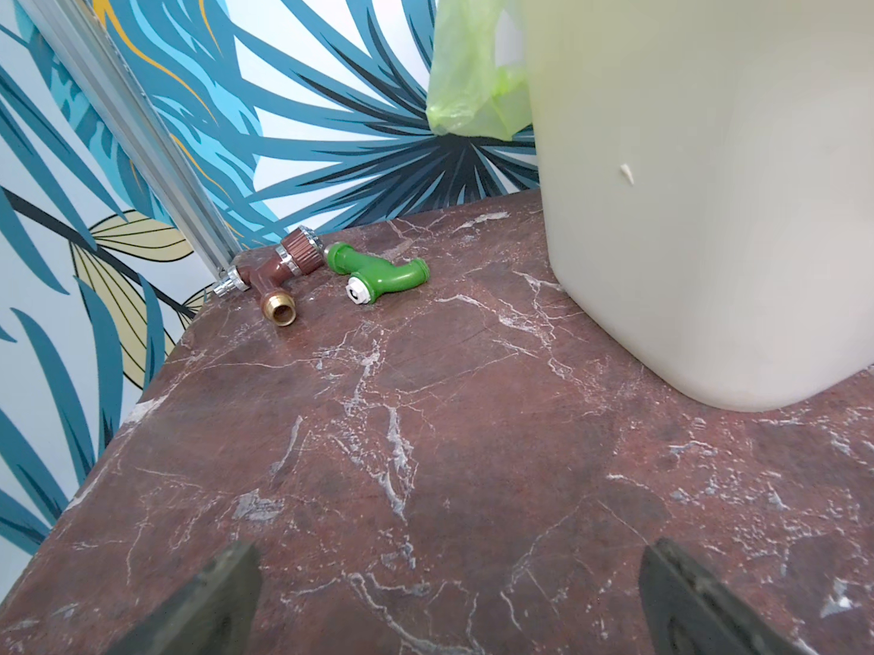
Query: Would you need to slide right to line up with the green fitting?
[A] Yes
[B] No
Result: [B] No
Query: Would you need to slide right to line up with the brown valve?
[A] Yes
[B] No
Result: [B] No
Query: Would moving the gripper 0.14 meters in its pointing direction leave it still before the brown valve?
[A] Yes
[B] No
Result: [A] Yes
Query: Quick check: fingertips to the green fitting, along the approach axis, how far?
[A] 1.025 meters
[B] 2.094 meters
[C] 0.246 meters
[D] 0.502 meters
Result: [C] 0.246 meters
